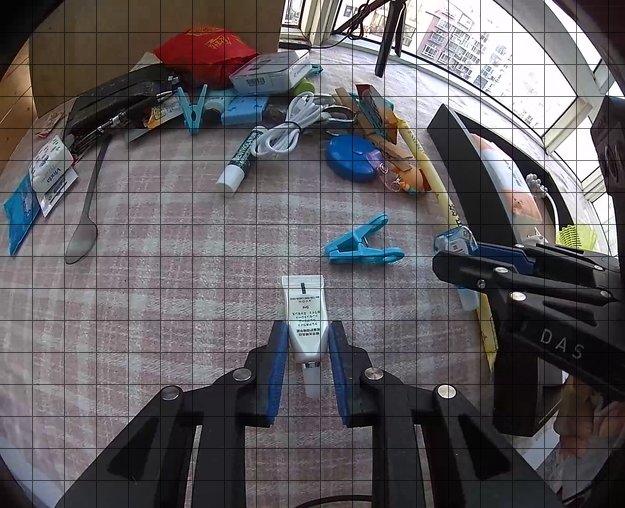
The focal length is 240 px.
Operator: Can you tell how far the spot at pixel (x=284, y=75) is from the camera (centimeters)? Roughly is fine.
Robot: 17 cm
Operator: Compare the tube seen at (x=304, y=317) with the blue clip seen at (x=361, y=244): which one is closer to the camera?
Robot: the tube
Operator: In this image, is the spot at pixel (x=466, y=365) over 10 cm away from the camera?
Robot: yes
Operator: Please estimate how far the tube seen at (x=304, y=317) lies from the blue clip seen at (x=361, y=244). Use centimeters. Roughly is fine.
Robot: 6 cm
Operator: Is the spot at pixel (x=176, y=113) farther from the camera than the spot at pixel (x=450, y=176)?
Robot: no
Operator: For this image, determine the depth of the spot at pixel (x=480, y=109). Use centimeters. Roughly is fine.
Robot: 37 cm
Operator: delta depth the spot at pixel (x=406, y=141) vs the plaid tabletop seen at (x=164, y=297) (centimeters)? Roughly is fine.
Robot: 6 cm
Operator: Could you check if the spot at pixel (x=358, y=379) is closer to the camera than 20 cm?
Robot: yes
